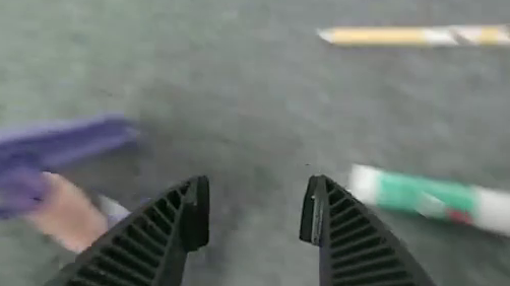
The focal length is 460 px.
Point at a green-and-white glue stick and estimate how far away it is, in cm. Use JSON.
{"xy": [494, 211], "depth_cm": 22.4}
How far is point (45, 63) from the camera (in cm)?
36.0
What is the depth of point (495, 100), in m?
0.27
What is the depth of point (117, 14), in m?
0.38
